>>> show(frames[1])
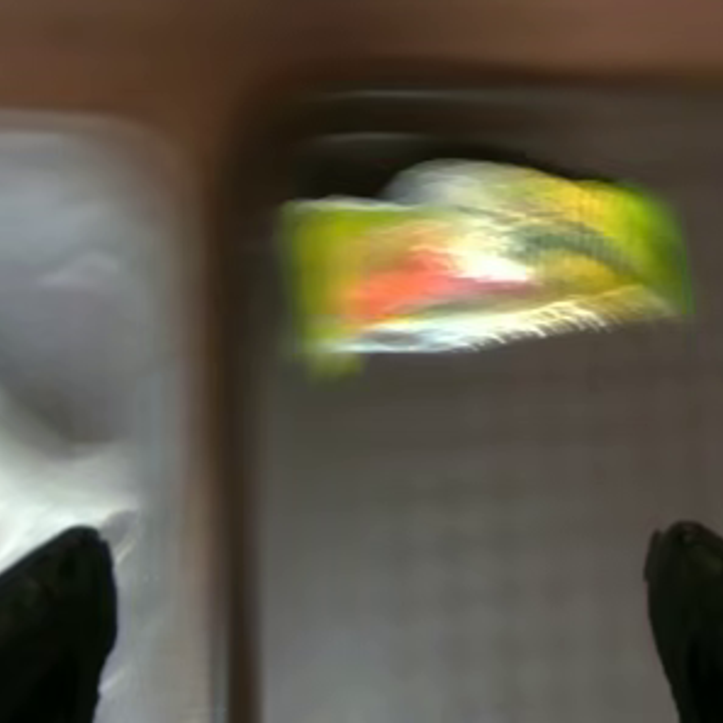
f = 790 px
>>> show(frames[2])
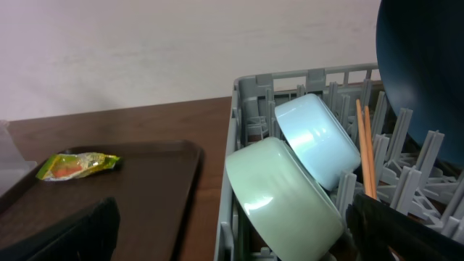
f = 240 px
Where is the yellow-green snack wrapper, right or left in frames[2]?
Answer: left
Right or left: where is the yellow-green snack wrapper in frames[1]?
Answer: right
